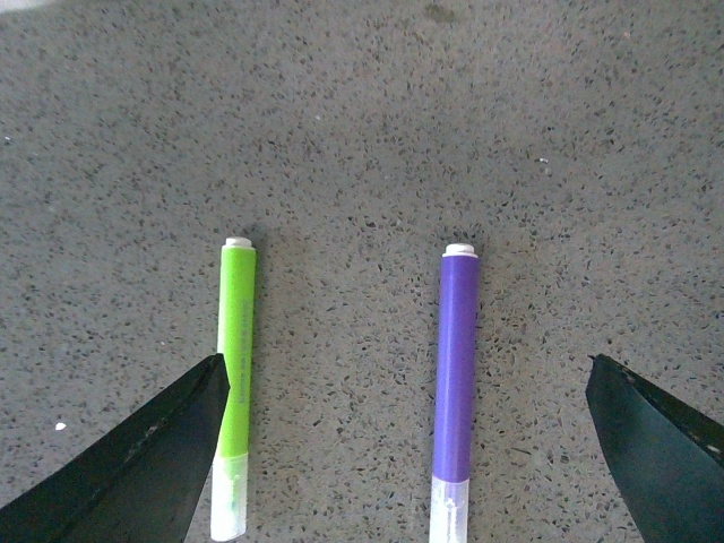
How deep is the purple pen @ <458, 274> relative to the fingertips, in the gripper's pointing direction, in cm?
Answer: About 8.4 cm.
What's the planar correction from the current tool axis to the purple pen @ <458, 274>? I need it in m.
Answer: It's 0.031 m right and 0.022 m down.
